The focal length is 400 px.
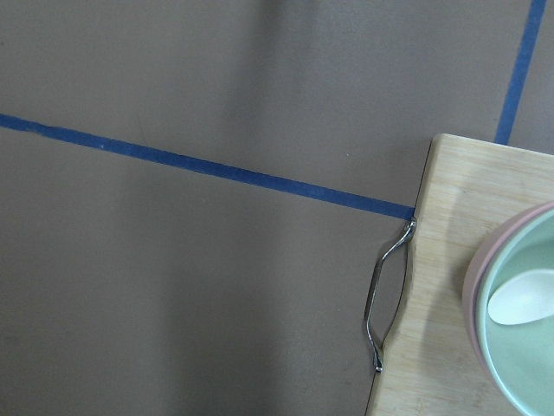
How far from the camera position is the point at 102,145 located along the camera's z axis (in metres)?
0.30

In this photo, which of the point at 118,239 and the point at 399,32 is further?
the point at 118,239

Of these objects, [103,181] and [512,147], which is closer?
[512,147]

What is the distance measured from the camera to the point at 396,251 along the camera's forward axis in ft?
0.97

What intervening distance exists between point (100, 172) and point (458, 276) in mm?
274

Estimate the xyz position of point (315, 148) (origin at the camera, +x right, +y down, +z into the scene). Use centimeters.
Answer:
(2.8, -4.3, 29.6)

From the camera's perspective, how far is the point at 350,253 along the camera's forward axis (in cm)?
30.0

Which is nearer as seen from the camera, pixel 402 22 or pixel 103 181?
pixel 402 22

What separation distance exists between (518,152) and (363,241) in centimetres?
12.1

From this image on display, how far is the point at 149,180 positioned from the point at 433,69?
0.22 m

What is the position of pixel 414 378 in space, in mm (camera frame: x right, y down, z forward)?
(98, 124, 289)

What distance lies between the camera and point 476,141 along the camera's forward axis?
10.82 inches

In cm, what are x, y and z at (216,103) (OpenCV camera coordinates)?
(-4.6, -7.7, 29.8)

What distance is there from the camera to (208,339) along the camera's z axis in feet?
1.02

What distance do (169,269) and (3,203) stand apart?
0.464 ft

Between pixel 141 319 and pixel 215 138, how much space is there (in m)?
0.15

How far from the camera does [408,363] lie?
28.9 centimetres

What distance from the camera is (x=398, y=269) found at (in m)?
0.30

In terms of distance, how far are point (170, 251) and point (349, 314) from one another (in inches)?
5.69

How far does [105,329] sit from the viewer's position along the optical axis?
0.31 meters

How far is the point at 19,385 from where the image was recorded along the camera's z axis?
12.68 inches
